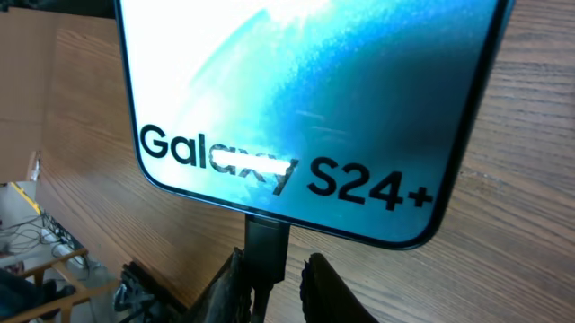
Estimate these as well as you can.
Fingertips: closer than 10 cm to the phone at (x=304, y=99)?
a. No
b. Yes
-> b
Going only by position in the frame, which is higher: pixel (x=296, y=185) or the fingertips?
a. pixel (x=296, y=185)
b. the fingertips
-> a
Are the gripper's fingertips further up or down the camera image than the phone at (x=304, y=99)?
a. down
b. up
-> a
